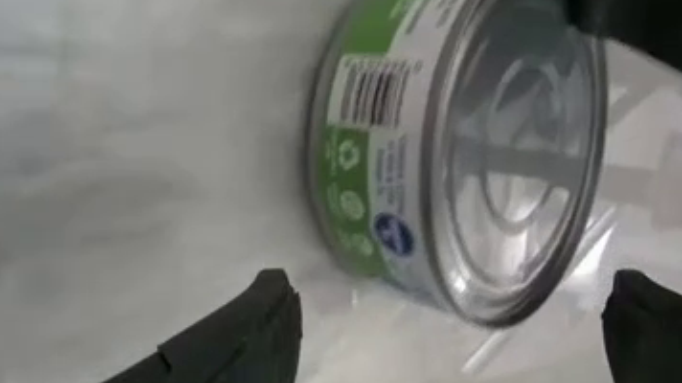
1. How should the TCP move, along its own three axes, to reach the tuna can located at (456, 131) (centimetres)? Tell me briefly.
0.1 cm to the right, 2.8 cm up and 1.3 cm forward.
